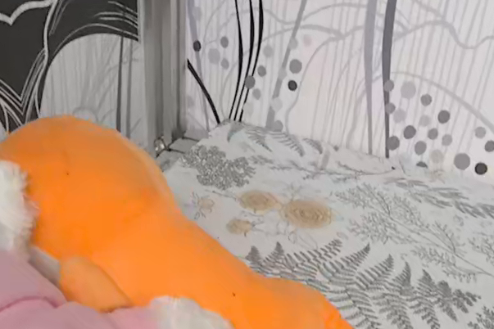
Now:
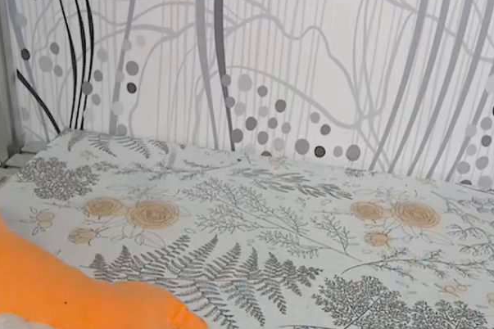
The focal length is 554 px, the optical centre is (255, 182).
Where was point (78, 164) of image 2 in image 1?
[236, 155]
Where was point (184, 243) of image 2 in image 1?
[337, 247]
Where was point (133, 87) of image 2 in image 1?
[294, 85]
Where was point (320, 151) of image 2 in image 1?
[482, 168]
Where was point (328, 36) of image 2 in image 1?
out of view
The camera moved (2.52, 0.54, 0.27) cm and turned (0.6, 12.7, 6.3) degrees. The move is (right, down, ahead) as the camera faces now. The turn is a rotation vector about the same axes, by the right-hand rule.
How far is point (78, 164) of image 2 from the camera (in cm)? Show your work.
Same point in image 1: (236, 155)
Lens distortion: small
With the camera's turn undone = (236, 155) rotated by (-0.6, -12.7, -6.3) degrees = (108, 169)
Parallax in x = 108 - 78 = 30 px
Pixels from centre = 108 - 255 = -147 px
Depth = (focal length * move right - pixels from centre * move ahead) / parallax = (554 * 2.52 - (-147) * 0.27) / 30 = (1396.08 - (-39.69)) / 30 = 1435.77 / 30 = 47.9 cm
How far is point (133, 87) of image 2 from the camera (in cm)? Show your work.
Same point in image 1: (294, 85)
Lens distortion: small, but non-square pixels can throw off triangulation
Estimated depth ≈ 52.6 cm
